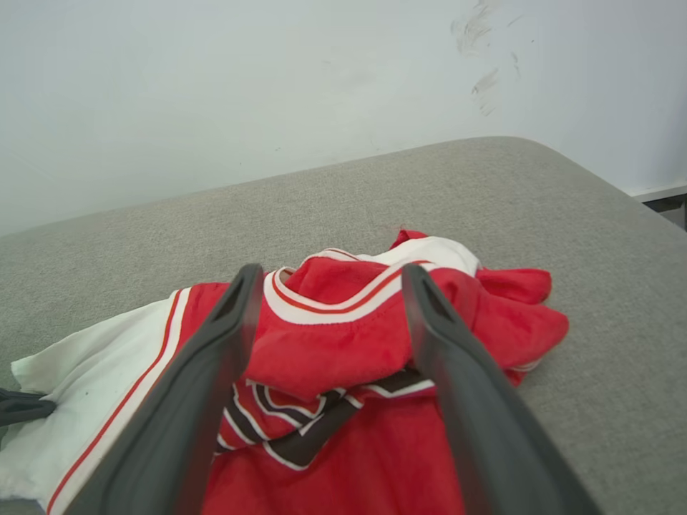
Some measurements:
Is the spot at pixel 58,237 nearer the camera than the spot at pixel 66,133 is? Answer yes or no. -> yes
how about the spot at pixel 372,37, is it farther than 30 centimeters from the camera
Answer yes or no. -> yes
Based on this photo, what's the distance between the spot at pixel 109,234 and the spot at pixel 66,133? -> 29.6 centimeters
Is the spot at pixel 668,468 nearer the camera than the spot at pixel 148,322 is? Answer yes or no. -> yes
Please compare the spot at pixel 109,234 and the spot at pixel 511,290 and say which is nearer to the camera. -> the spot at pixel 511,290
